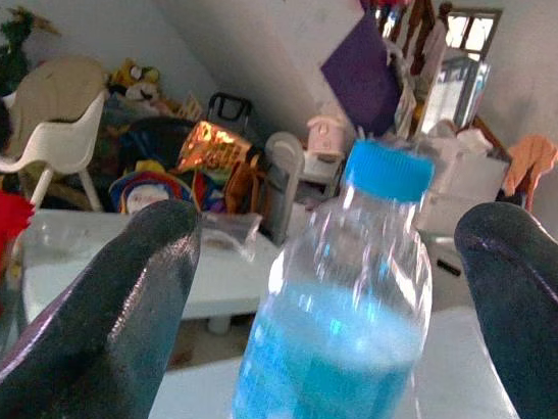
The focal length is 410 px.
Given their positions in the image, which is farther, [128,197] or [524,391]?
[128,197]

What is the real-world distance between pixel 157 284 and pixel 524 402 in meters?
0.070

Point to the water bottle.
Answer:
(326, 345)

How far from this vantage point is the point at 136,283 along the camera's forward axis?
0.223 feet

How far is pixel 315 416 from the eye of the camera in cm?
12.7

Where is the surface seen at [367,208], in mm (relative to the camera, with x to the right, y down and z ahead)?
(28, 0, 131)

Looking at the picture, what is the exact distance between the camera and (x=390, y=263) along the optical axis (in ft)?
0.427

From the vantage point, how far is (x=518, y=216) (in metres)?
0.086

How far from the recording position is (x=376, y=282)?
0.130 metres

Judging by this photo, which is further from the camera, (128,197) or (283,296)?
(128,197)

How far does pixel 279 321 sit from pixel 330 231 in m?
0.033

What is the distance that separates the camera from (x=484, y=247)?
8.6 centimetres

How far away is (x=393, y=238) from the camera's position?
0.130 m

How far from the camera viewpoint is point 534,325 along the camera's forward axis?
0.229ft

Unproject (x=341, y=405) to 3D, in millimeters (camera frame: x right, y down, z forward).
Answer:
(19, 60, 126)

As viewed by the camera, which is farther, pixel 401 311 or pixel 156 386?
pixel 401 311
